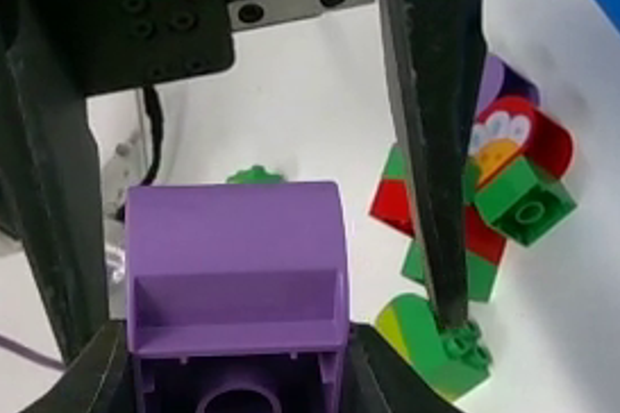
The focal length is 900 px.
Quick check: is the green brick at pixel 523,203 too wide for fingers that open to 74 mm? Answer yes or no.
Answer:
No.
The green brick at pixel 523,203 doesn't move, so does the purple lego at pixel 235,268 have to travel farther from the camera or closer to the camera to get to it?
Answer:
Farther.
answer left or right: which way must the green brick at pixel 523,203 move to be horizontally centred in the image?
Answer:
Left.
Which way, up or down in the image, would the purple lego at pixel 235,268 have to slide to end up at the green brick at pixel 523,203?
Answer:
Up.
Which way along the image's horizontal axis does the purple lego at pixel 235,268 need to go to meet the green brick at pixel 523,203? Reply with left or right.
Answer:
Right.
